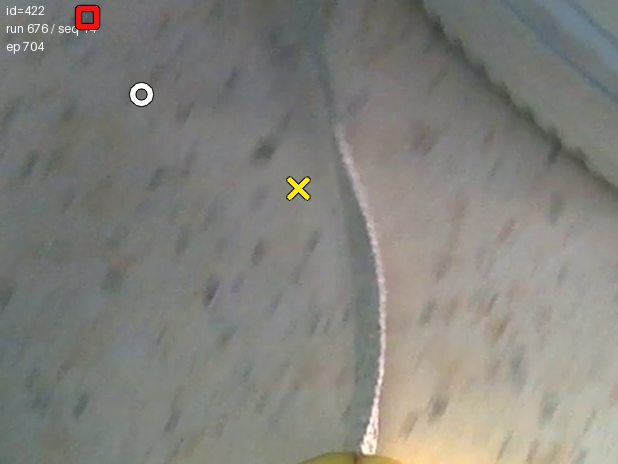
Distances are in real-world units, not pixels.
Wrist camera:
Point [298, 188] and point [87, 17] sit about 45 millimeters from each other.
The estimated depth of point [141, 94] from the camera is 105 millimeters.
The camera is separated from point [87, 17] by 108 millimeters.
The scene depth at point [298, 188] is 101 millimeters.
